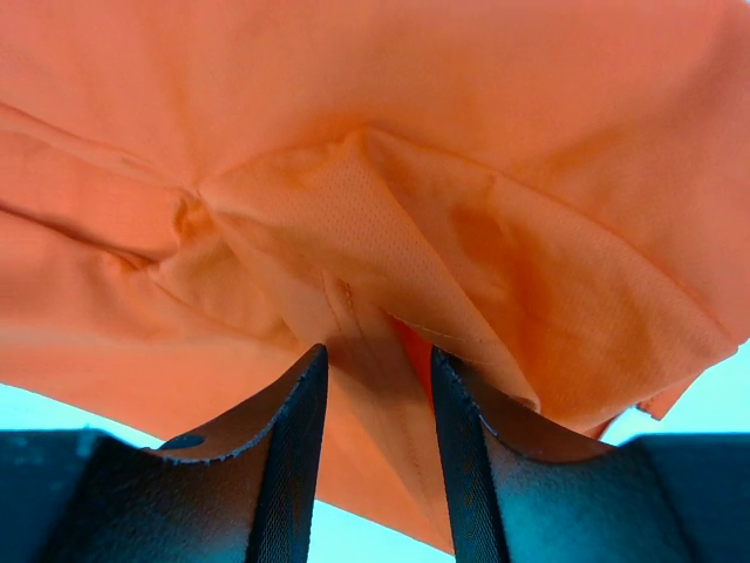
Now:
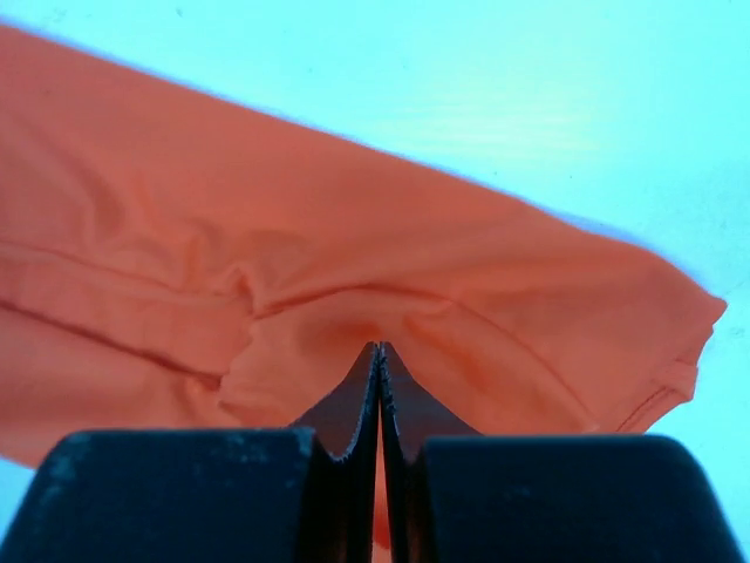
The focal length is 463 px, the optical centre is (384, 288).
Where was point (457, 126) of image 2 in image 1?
out of view
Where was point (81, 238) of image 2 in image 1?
out of view
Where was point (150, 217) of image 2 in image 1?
[15, 10]
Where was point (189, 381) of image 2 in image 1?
[105, 258]
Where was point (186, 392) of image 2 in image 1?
[103, 271]
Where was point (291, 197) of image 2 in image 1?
out of view
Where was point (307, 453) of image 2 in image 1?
on the gripper
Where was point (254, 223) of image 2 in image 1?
[170, 27]
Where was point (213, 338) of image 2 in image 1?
[131, 202]
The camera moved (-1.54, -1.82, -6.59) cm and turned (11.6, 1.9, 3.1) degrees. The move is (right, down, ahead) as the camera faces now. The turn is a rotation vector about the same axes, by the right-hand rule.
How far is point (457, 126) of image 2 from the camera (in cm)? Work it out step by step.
In image 1: out of view, so can't triangulate
Depth by eye ≈ 21.2 cm
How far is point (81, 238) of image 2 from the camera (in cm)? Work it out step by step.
In image 1: out of view, so can't triangulate
Depth by eye ≈ 23.5 cm
